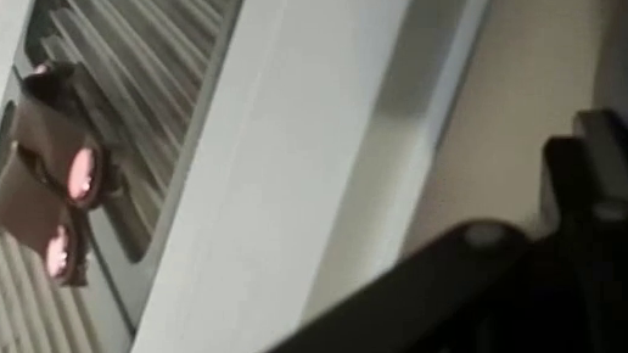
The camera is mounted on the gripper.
What's the depth to the point at <388, 12>, in inches? Write numbers in words.
Six inches
What is the distance between the point at <317, 207> and the point at <22, 124>, measured point to point, in inches? Write numbers in words.
Seven inches
please estimate depth for the point at <564, 149>
I need it in inches. Write numbers in words.
Six inches
Camera-to-point at <431, 303> range, in inches? Write numbers in words.
Four inches
What's the distance to the point at <317, 207> from the camera position, in inches? Write numbers in words.
Seven inches
What's the straight distance from the point at <388, 12> over to the point at <216, 184>, in inches? Write numbers in words.
Three inches
Please tell me the depth of the point at <110, 191> as seen from the camera. I need it in inches. Write numbers in words.
Eleven inches
